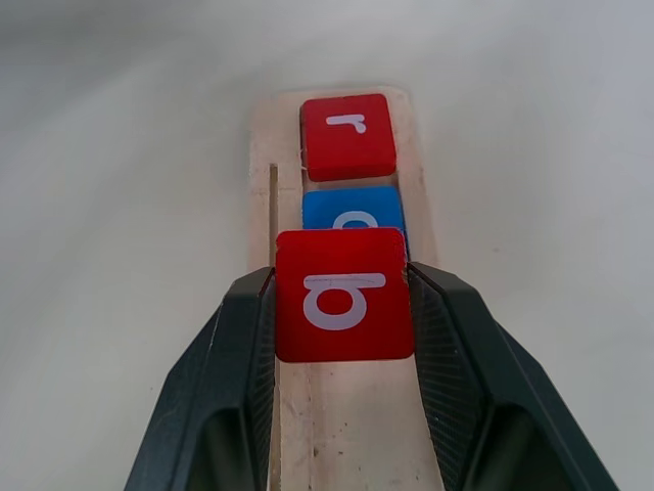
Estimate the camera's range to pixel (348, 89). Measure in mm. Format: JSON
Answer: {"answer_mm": 167}
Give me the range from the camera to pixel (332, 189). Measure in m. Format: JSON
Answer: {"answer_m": 0.136}
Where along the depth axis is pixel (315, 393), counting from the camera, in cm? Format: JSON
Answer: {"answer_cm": 11.5}
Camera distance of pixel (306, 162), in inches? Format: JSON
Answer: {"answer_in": 5.5}
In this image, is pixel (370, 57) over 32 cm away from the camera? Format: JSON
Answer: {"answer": false}
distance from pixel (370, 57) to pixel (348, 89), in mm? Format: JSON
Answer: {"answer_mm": 23}
